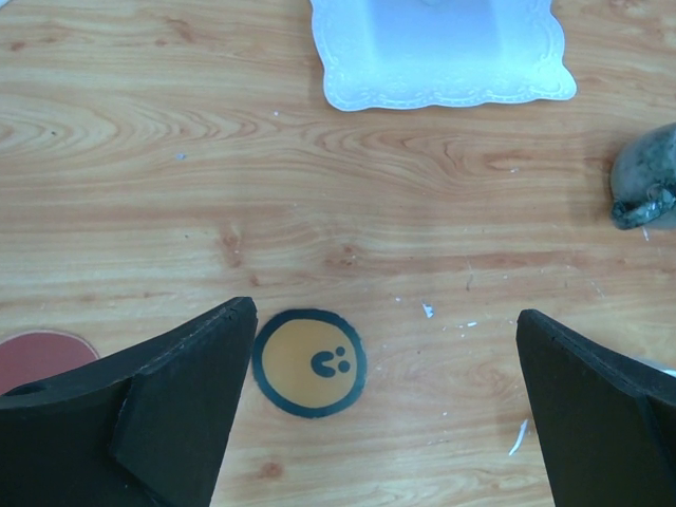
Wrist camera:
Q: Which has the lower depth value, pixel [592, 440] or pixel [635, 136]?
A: pixel [592, 440]
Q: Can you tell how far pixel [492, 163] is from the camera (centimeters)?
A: ~41.5 centimetres
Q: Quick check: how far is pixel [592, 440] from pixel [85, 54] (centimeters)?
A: ~41.5 centimetres
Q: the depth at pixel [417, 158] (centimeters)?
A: ~40.2 centimetres
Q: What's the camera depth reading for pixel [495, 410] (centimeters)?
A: ~37.9 centimetres
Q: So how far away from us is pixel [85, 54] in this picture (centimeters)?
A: ~36.6 centimetres
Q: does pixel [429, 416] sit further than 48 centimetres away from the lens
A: no
